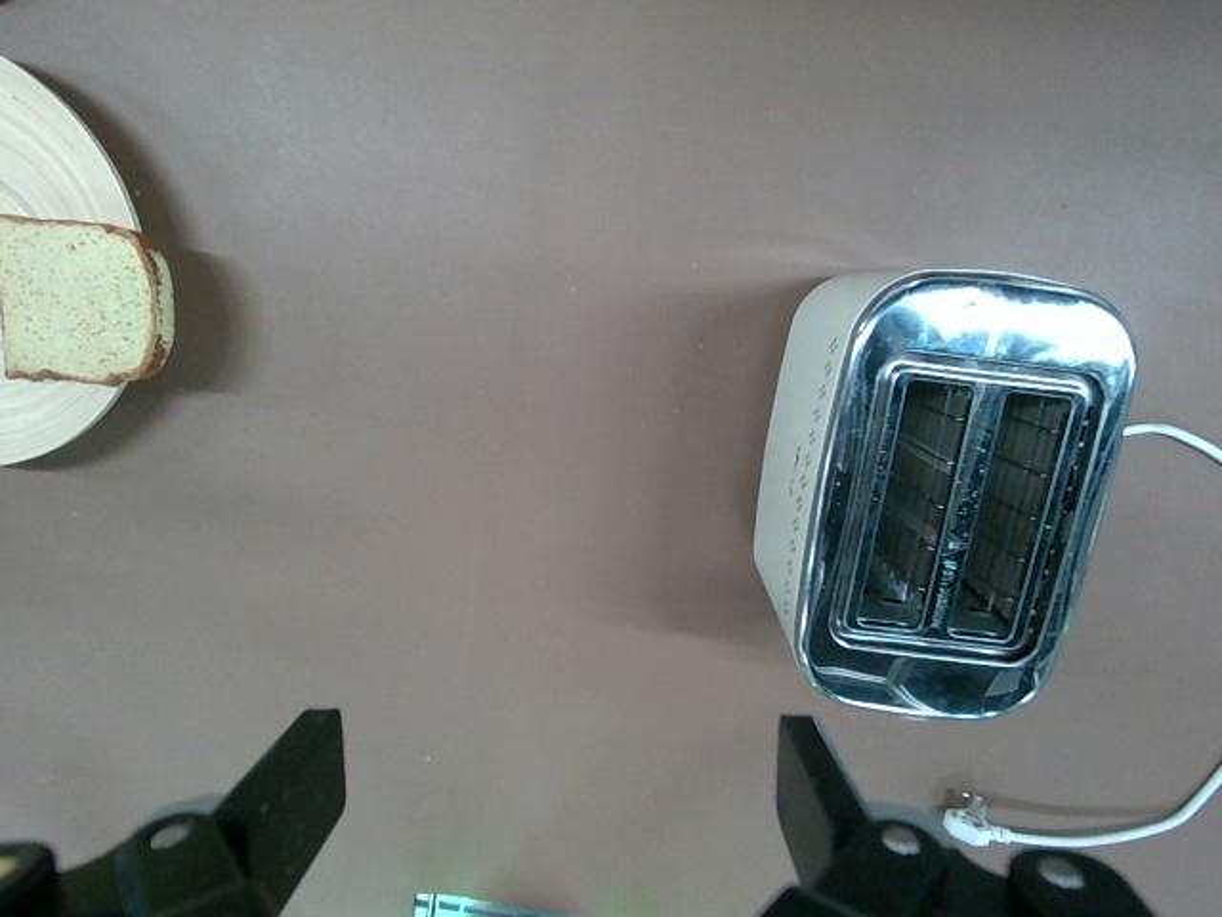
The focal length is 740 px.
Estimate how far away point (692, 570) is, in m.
0.60
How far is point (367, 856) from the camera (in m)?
0.68
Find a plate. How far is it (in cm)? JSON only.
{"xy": [58, 172], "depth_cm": 51.7}
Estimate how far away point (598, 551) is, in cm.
60.1
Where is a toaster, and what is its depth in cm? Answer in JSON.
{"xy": [951, 405], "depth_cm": 40.7}
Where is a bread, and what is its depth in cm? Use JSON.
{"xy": [86, 287], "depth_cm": 50.7}
